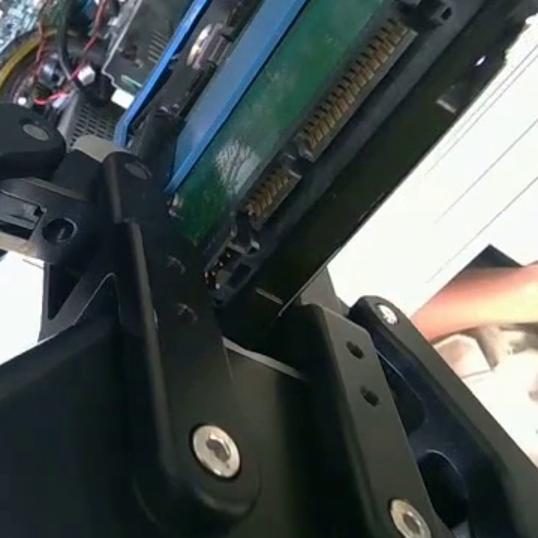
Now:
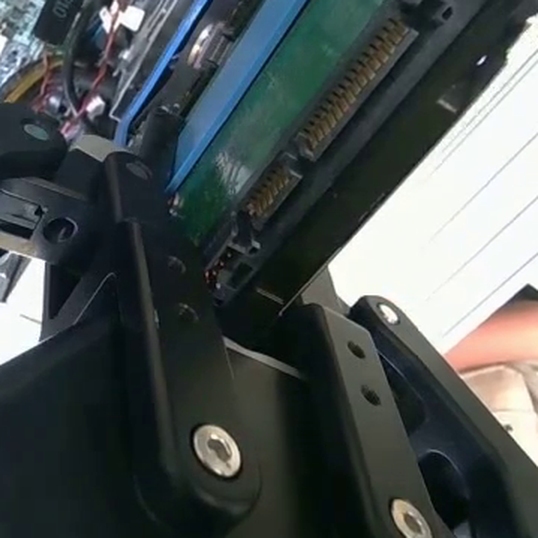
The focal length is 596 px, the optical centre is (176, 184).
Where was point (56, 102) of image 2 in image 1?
[49, 71]
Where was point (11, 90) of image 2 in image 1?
[6, 60]
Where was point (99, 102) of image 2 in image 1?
[90, 71]
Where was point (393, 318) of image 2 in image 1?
on the gripper
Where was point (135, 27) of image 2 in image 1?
out of view
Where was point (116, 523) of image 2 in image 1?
on the gripper
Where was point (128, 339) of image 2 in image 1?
on the gripper
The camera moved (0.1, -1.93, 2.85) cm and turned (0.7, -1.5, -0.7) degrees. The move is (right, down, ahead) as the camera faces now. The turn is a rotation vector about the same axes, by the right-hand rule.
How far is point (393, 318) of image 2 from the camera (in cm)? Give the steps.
In image 1: it moves with the camera, so can't triangulate
Estimated depth ≈ 11.7 cm
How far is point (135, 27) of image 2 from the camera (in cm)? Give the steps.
In image 1: out of view, so can't triangulate
Estimated depth ≈ 29.1 cm
